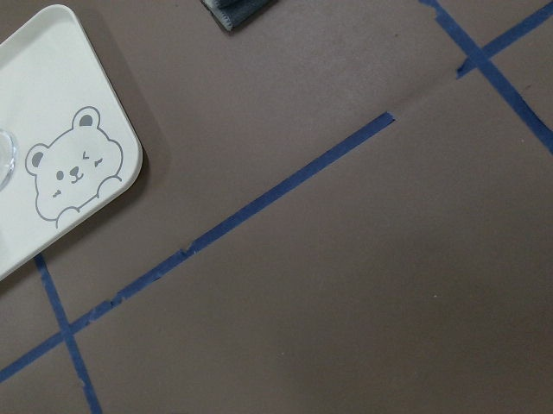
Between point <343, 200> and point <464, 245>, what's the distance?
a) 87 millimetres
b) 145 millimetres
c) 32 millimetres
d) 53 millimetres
a
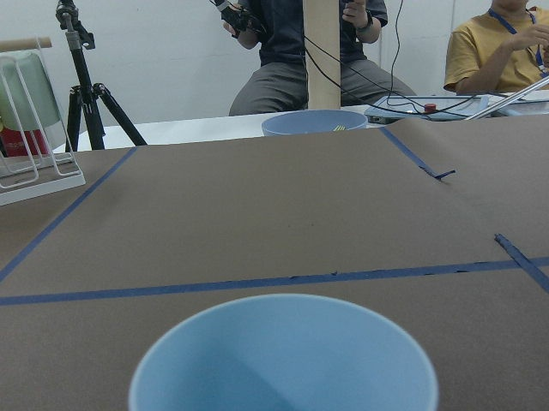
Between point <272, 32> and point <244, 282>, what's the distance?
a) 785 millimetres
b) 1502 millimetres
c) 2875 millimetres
b
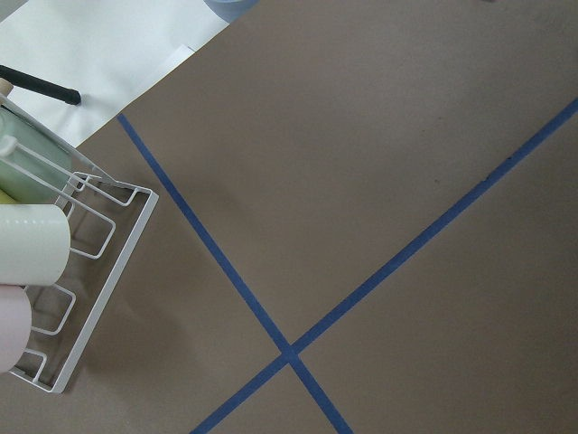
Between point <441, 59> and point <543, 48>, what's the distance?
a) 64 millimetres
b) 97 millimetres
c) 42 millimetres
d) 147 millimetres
b
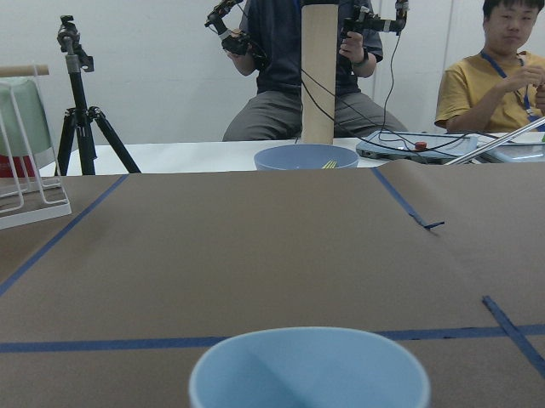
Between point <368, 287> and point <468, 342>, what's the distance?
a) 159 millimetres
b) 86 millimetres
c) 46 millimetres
b
